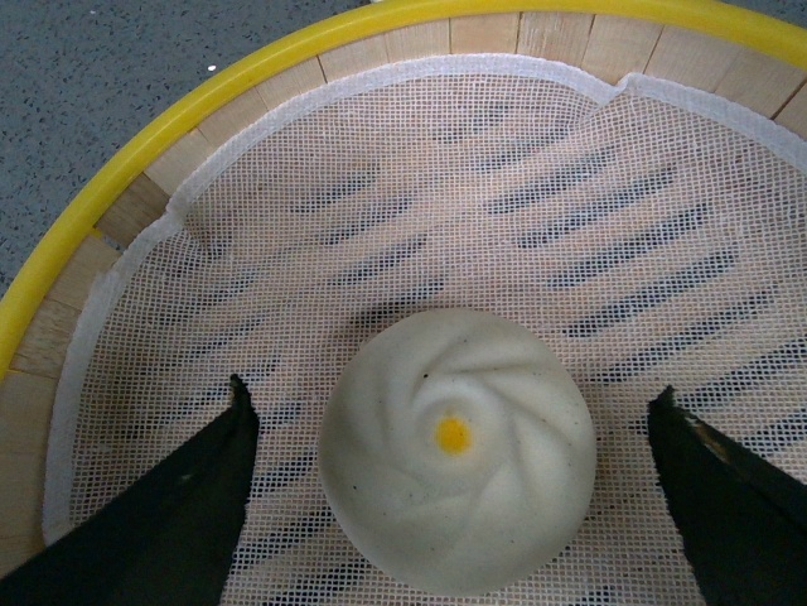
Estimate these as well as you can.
which direction should the robot hand go, and how much, to face the steamer basket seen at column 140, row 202 straight on
[m]
left by 0.073, then up by 0.031
What's the approach-axis offset to the steamer basket from the fingertips? [m] Digits only.
0.042
how far the bun from gripper fingers
[m] Digits only.
0.016
